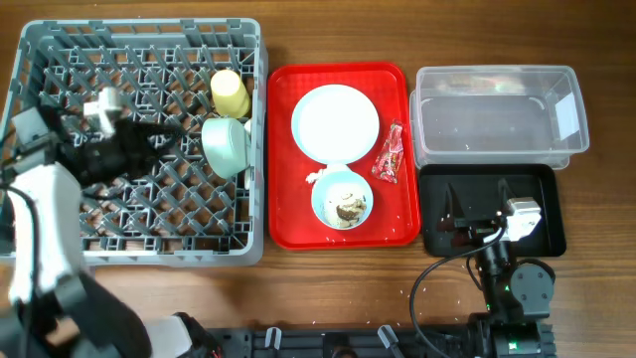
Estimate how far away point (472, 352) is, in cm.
72.7
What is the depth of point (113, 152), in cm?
64.8
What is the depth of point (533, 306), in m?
0.58
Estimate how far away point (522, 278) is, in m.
0.59
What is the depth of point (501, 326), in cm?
65.5
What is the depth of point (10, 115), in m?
0.59
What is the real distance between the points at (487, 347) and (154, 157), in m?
0.56
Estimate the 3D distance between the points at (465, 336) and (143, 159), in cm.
56.0
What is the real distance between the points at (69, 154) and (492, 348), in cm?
61.8
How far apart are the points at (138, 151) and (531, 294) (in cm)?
56.5
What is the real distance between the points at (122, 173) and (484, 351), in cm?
58.1
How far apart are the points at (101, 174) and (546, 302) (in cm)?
62.4
